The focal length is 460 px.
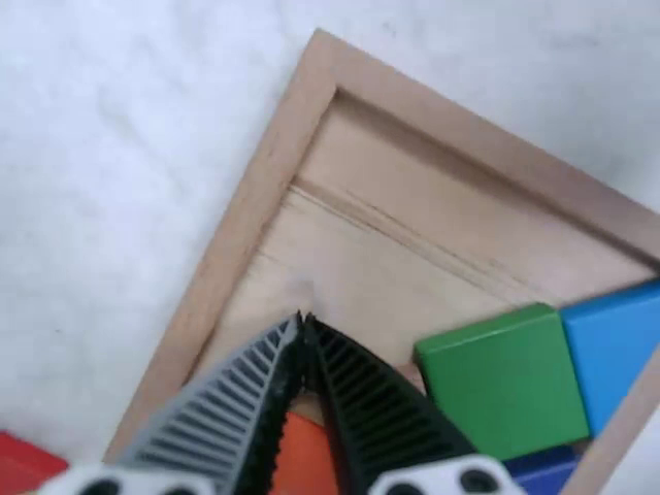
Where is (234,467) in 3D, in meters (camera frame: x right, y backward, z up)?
(-0.016, -0.080, -0.037)

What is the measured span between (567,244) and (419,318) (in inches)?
1.67

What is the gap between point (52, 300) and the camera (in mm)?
124

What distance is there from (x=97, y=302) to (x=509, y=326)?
0.107 meters

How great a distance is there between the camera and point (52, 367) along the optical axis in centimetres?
12.7

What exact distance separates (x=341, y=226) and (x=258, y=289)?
0.091 ft

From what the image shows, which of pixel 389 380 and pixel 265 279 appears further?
pixel 265 279

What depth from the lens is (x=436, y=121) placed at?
11.2cm

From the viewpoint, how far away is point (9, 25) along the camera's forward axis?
4.45 inches

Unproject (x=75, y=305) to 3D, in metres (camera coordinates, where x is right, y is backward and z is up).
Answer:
(-0.067, -0.124, -0.015)

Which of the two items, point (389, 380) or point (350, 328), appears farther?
point (350, 328)

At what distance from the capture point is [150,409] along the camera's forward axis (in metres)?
0.126

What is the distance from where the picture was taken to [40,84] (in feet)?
0.378

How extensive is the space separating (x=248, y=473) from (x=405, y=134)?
0.271 feet

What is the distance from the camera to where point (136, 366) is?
0.417ft

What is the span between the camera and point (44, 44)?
11.4 cm

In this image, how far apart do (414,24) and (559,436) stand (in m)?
0.110

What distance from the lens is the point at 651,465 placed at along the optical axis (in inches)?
5.20

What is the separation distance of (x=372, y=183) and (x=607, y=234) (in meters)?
0.061

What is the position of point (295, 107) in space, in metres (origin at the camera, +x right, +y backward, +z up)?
(-0.008, -0.111, 0.034)

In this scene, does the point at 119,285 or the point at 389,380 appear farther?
the point at 119,285
